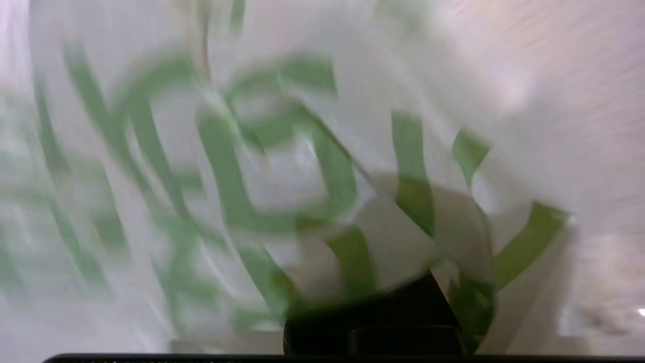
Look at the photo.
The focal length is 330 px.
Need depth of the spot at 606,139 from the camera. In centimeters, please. 17.7
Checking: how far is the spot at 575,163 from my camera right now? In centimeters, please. 17.8
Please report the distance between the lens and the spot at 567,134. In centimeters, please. 17.7
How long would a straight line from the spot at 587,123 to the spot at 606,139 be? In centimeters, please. 1.4
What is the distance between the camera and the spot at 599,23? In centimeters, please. 16.8
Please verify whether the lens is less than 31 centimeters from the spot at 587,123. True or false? true
